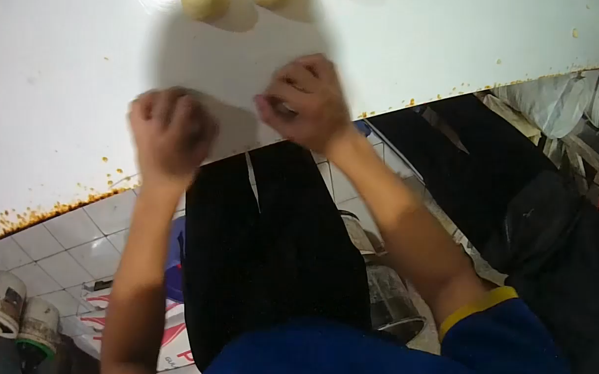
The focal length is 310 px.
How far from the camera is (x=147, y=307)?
0.32 metres

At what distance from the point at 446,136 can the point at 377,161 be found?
771 mm

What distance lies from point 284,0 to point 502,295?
1.282 feet

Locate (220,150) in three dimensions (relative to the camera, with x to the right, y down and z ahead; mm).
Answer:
(-102, -47, 388)

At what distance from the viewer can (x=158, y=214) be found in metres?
0.35

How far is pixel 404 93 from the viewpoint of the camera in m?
0.44

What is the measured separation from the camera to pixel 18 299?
1.17 m

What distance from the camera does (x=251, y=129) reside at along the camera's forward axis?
1.309 ft

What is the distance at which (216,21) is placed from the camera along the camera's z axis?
29.0 centimetres

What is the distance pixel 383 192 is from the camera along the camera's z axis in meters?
0.39

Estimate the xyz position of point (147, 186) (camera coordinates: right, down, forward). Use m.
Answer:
(-0.182, -0.001, 0.338)

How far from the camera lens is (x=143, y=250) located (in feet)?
1.09

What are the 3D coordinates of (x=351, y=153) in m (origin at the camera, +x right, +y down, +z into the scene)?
(0.066, -0.042, 0.385)

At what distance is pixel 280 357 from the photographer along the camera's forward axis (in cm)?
27.0
